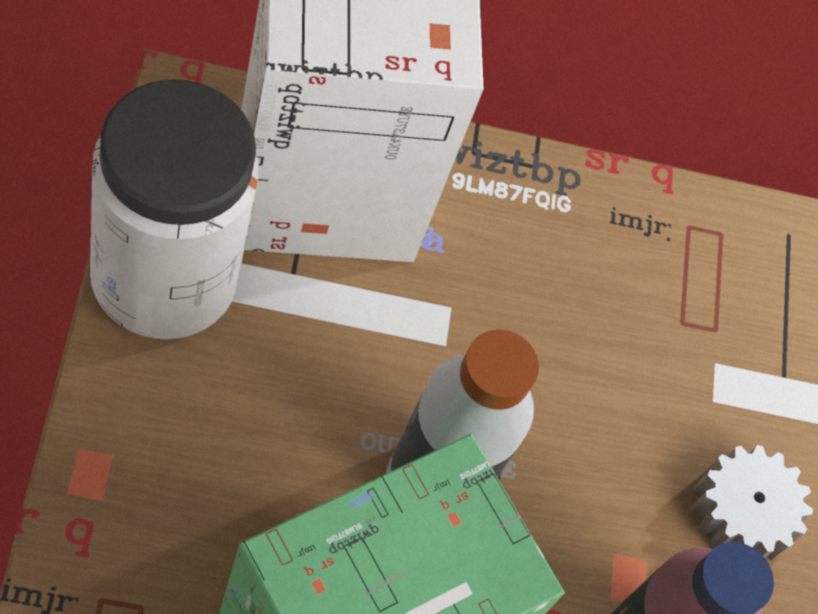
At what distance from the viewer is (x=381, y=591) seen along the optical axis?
58.5 centimetres

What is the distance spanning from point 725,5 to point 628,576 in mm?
1184

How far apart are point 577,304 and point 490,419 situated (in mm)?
183

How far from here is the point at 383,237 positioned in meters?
0.808

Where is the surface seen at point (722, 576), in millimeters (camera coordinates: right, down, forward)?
(126, 109, 658)

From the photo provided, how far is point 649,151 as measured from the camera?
1.731m

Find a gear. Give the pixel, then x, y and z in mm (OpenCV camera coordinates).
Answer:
[751,502], at (164, 94, 783)

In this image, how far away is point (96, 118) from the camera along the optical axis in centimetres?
162.5

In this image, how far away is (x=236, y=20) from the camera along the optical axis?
1.708 meters

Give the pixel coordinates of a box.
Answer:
(357, 121)

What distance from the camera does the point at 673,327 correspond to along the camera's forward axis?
33.22 inches

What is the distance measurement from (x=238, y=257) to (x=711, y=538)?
0.875 feet

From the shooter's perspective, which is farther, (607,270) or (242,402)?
(607,270)

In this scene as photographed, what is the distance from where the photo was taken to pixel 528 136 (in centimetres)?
88.0

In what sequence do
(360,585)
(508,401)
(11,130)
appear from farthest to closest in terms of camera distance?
(11,130) > (508,401) > (360,585)

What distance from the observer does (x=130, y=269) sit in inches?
28.60

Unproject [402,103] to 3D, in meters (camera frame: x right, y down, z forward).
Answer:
(-0.003, -0.087, 0.701)

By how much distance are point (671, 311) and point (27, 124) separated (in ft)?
3.063

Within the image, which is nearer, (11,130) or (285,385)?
(285,385)
